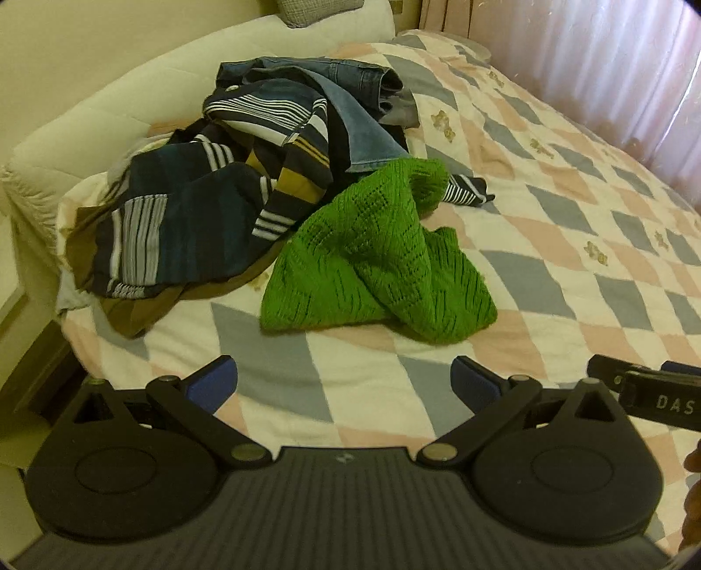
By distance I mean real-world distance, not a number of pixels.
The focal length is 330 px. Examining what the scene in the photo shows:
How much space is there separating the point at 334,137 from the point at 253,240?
18.6cm

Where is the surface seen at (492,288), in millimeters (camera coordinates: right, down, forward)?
(246, 14, 511)

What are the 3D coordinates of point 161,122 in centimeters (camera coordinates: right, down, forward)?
(-43.6, -37.2, 61.5)

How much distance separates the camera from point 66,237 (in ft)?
1.293

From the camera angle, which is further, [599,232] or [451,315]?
[599,232]

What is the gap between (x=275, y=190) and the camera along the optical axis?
1.267 ft

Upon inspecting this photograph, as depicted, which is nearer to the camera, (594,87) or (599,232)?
(599,232)

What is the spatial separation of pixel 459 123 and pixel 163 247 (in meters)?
0.651

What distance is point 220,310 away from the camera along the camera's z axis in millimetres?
411

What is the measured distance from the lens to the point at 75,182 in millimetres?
505

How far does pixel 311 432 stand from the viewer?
1.266ft

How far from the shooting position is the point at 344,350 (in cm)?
43.5

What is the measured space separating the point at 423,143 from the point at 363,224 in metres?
0.346

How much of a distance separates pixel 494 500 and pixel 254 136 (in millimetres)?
441

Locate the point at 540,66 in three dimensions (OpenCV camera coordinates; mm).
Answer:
(984, -1079, 1165)

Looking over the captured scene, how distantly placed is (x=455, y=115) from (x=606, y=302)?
1.725 feet

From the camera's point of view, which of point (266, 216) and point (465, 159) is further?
point (465, 159)

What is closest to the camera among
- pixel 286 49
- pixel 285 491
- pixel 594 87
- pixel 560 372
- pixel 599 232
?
pixel 285 491

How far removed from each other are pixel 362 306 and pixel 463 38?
1.691 metres

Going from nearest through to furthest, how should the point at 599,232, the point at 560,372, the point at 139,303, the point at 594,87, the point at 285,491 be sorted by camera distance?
1. the point at 285,491
2. the point at 139,303
3. the point at 560,372
4. the point at 599,232
5. the point at 594,87

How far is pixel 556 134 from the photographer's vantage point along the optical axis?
790mm

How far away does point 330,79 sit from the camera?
1.647ft

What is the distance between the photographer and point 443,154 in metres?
0.646
